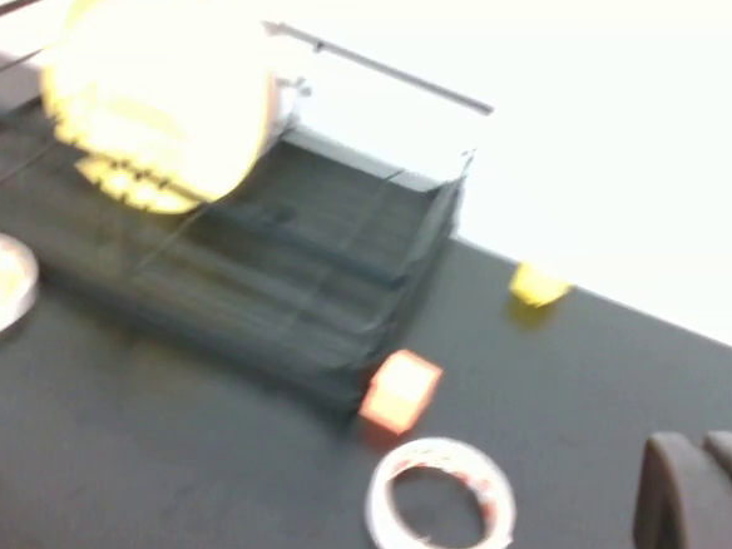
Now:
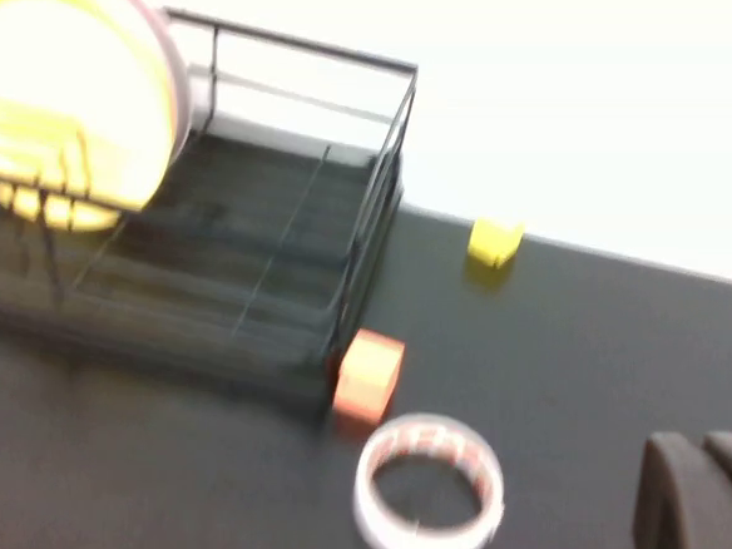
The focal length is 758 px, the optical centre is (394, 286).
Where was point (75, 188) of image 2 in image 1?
[160, 174]
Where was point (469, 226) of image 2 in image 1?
[516, 266]
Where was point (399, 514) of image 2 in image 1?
[408, 524]
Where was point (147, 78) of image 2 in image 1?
[242, 84]
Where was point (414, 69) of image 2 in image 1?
[491, 110]
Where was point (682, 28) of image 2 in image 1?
out of view
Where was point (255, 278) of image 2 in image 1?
[309, 283]
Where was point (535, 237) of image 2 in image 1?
[582, 287]
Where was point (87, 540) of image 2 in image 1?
[119, 496]
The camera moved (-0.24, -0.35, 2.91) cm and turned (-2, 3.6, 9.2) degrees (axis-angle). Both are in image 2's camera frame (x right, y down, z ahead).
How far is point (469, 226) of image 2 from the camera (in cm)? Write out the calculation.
Same point in image 1: (516, 266)
Lens distortion: small
Corrected for the turn = (516, 266) rotated by (2, -3.6, -9.2) degrees = (461, 225)
Parallax in x = 461 - 469 = -8 px, too small to triangulate
Depth ~ 74.4 cm
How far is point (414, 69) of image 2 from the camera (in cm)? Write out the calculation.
Same point in image 1: (491, 110)
Lens distortion: small
Corrected for the turn = (491, 110) rotated by (2, -3.6, -9.2) degrees = (412, 73)
Parallax in y = 73 - 69 = 4 px, too small to triangulate
Depth ~ 70.5 cm
